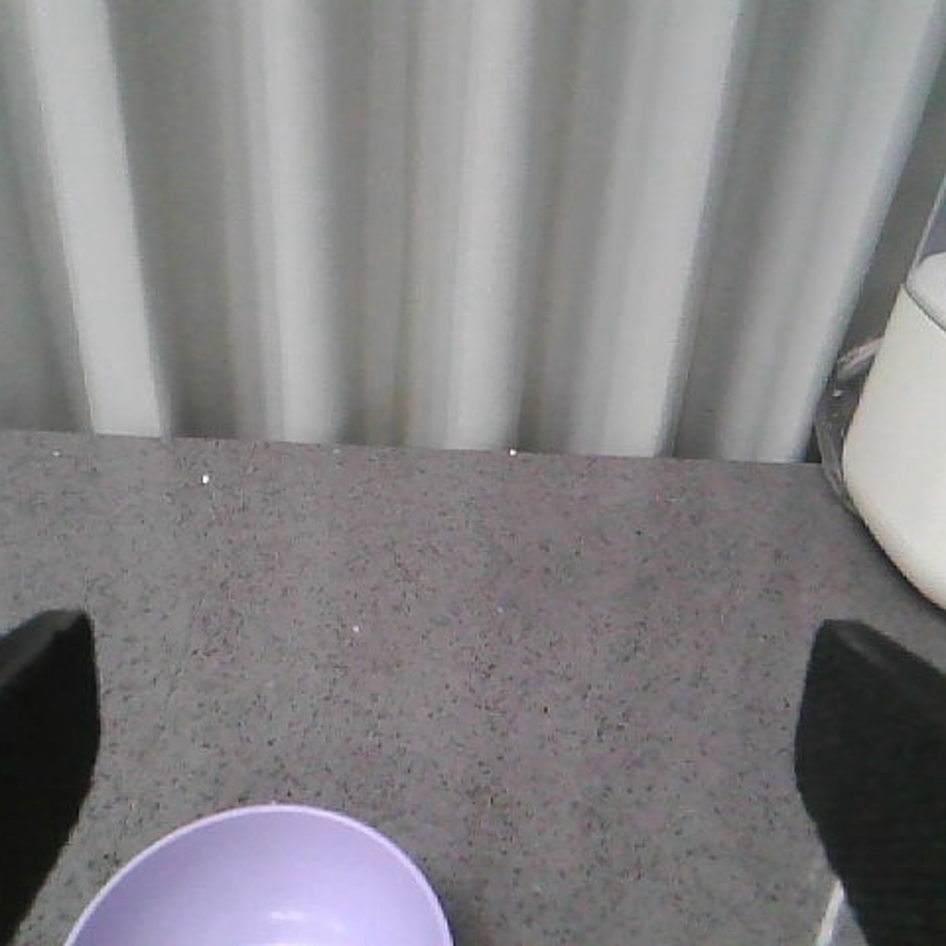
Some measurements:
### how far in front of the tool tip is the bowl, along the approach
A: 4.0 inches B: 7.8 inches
B: 7.8 inches

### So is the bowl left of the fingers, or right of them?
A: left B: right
A: left

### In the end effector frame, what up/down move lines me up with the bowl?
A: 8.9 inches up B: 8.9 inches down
B: 8.9 inches down

